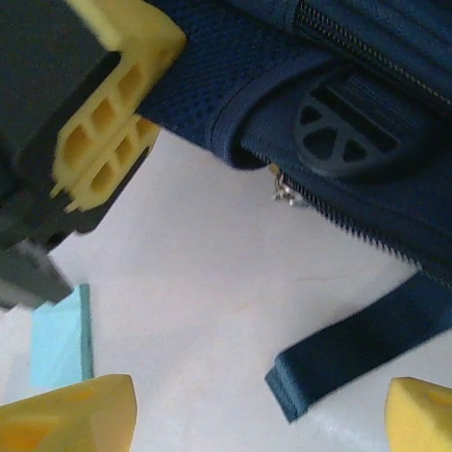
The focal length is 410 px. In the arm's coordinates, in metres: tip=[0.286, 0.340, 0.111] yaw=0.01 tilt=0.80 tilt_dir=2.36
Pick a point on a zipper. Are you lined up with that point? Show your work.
Zipper: pixel (314, 25)
Going straight down, the gripper lands at: (391, 345)
Error right in the image ≈ 0.008 m, after correcting for the viewing angle (in raw pixels, the point is left of the landing spot)
Error up in the image ≈ 0.093 m
Image right, in the arm's axes = (cos(yaw), sin(yaw)) = (cos(0.01), sin(0.01)) = (1.000, 0.010)
Image up, in the arm's axes = (-sin(yaw), cos(yaw)) = (-0.010, 1.000)
Move = error right × image right + error up × image up = 0.008 × (1.000, 0.010) + 0.093 × (-0.010, 1.000) = (0.007, 0.093) m
Goal = tip + move = (0.286, 0.340) + (0.007, 0.093) = (0.293, 0.433) m
Length of the move = √(0.007² + 0.093²) = 0.093 m
Lined up (within 0.02 m)? 0.093 ≥ 0.02, so no
